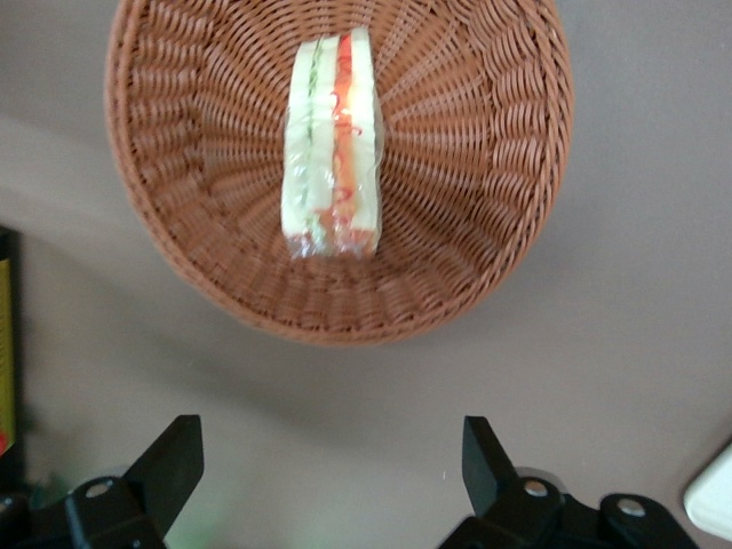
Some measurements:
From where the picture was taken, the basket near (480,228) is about 0.320 m away.
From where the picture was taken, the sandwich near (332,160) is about 0.233 m away.
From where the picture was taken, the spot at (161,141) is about 0.311 m away.
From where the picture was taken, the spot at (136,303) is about 0.411 m away.
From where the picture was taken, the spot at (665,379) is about 0.373 m away.
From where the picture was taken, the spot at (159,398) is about 0.452 m away.
